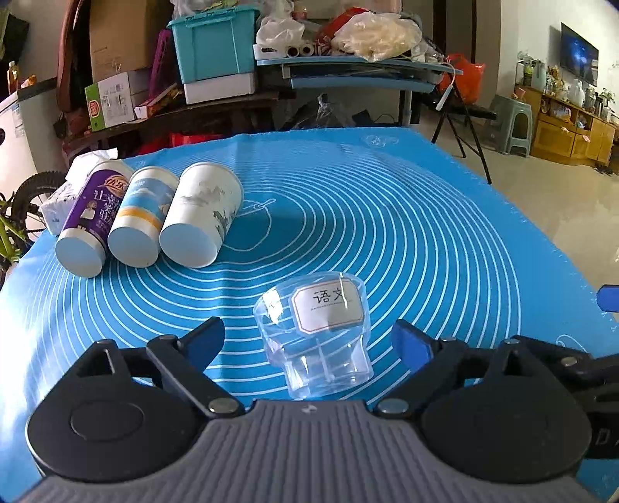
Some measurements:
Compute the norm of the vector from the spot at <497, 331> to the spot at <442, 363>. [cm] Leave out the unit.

12.1

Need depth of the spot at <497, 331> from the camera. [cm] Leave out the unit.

16.2

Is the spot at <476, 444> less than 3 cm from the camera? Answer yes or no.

No.

